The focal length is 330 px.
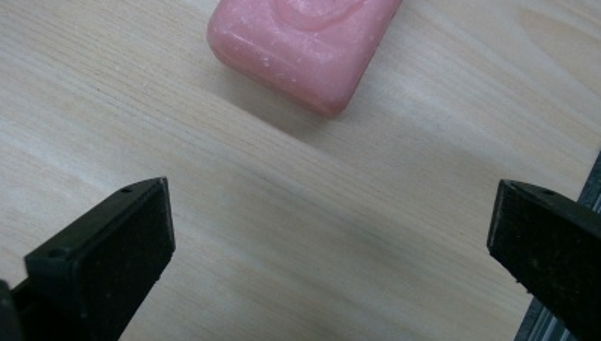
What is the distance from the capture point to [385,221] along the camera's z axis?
13.2cm

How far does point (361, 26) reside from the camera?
0.344 ft

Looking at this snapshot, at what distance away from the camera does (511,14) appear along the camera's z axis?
137mm

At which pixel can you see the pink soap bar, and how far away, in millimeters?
(307, 39), 104 millimeters

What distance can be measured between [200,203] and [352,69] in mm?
77

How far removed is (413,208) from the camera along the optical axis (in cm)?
13.3

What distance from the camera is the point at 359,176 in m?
0.132

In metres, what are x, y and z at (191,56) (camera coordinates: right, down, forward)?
(-0.044, -0.046, 0.132)

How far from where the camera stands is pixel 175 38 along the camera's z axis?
0.432ft

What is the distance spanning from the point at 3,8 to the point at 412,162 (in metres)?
0.176

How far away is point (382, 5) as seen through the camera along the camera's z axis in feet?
0.346

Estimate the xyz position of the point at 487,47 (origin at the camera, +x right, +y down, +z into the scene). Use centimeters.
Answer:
(7.9, -5.2, 13.6)

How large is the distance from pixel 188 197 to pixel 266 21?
0.072 metres

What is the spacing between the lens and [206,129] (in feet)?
0.430

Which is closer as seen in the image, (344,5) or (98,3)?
(344,5)

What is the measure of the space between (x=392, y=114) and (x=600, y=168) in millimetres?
90
